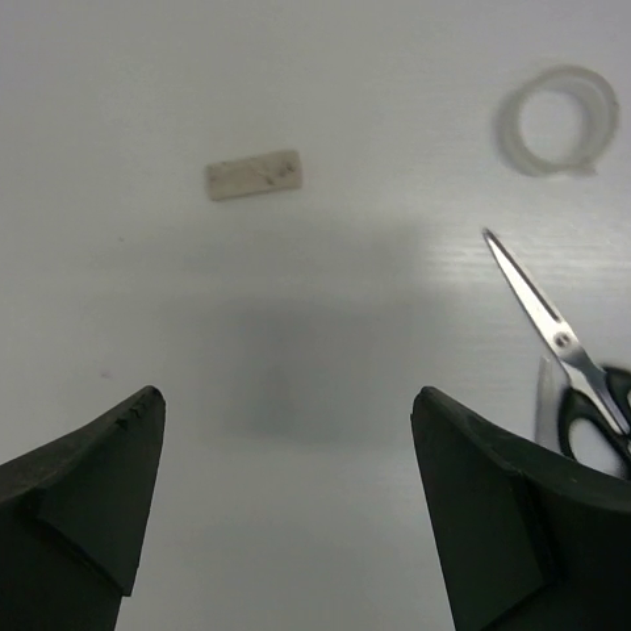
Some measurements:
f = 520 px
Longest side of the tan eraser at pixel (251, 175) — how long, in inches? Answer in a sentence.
The overall length of the tan eraser at pixel (251, 175) works out to 2.2 inches.
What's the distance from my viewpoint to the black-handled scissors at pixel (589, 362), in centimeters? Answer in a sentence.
The black-handled scissors at pixel (589, 362) sits 27.4 centimeters from the camera.
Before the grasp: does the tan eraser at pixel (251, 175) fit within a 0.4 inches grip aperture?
no
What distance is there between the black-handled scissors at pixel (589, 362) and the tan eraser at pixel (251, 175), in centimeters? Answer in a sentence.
The distance of the black-handled scissors at pixel (589, 362) from the tan eraser at pixel (251, 175) is about 21.2 centimeters.
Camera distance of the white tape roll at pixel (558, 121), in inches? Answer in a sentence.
Relative to the camera, the white tape roll at pixel (558, 121) sits at a depth of 10.5 inches.
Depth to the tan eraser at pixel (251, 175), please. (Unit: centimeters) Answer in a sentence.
The tan eraser at pixel (251, 175) has a depth from the camera of 29.8 centimeters.
